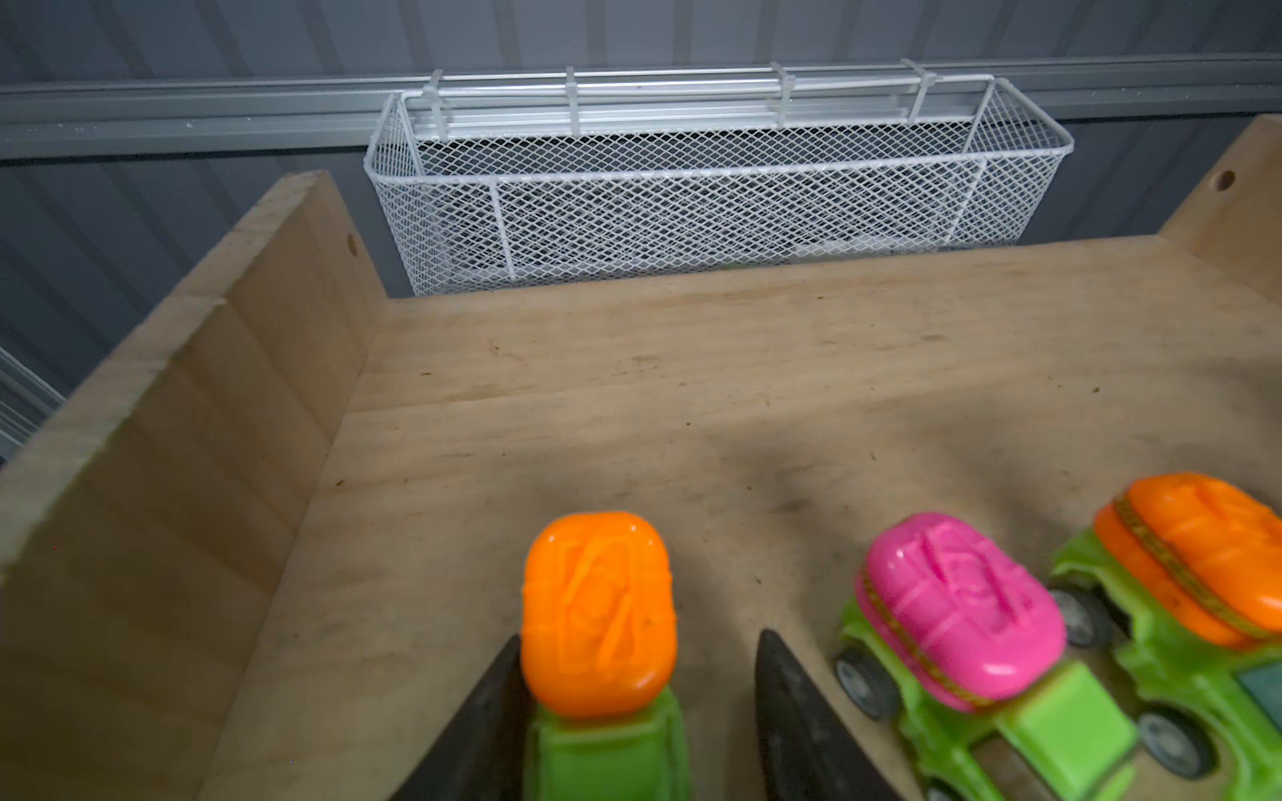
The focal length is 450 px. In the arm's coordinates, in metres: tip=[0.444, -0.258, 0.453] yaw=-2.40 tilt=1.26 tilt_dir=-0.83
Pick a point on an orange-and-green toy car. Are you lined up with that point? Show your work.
Orange-and-green toy car: at (1172, 569)
Where the gripper would land if lowered straight down: (638, 660)
Offset right in the picture ≈ 0.104 m
Offset up in the picture ≈ 0.007 m
Picture right, in the arm's axes = (cos(yaw), sin(yaw)) = (cos(-2.40), sin(-2.40)) = (-0.737, -0.675)
Picture up, in the arm's axes = (-sin(yaw), cos(yaw)) = (0.675, -0.737)
Move = offset right × picture right + offset up × picture up = 0.104 × (-0.737, -0.675) + 0.007 × (0.675, -0.737) = (-0.072, -0.075) m
New position = tip + move = (0.444, -0.258) + (-0.072, -0.075) = (0.372, -0.333) m
Length of the move = √((-0.072)² + (-0.075)²) = 0.104 m
Lined up (within 0.02 m)? 0.104 ≥ 0.02, so no
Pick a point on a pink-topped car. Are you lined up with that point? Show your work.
Pink-topped car: at (1012, 724)
Where the gripper would land if lowered straight down: (638, 660)
Offset right in the picture ≈ 0.059 m
Offset up in the picture ≈ -0.016 m
Picture right, in the arm's axes = (cos(yaw), sin(yaw)) = (cos(-2.40), sin(-2.40)) = (-0.737, -0.675)
Picture up, in the arm's axes = (-sin(yaw), cos(yaw)) = (0.675, -0.737)
Move = offset right × picture right + offset up × picture up = 0.059 × (-0.737, -0.675) + (-0.016) × (0.675, -0.737) = (-0.054, -0.028) m
New position = tip + move = (0.444, -0.258) + (-0.054, -0.028) = (0.390, -0.286) m
Length of the move = √((-0.054)² + (-0.028)²) = 0.061 m
Lined up (within 0.02 m)? 0.061 ≥ 0.02, so no
